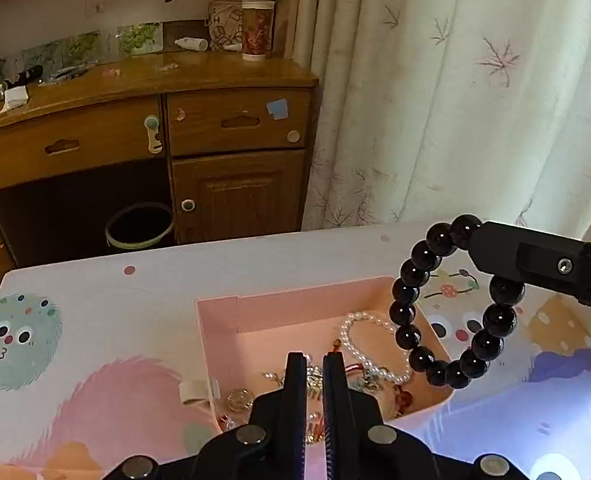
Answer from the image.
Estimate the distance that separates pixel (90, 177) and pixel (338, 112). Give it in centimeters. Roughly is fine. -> 90 centimetres
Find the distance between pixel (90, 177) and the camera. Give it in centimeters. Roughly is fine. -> 113 centimetres
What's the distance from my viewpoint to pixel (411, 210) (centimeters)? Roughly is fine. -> 51 centimetres
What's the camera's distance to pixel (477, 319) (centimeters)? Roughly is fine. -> 34 centimetres
